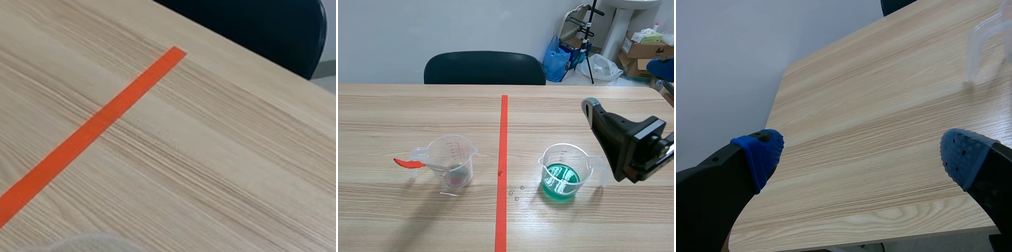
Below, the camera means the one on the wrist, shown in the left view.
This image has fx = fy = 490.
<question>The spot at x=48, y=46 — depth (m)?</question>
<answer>0.536 m</answer>
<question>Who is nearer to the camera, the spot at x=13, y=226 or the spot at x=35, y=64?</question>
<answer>the spot at x=13, y=226</answer>
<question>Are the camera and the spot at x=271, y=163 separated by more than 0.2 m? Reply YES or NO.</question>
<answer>YES</answer>
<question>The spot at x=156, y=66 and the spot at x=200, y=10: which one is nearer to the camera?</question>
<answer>the spot at x=156, y=66</answer>
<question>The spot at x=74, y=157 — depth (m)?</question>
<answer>0.443 m</answer>
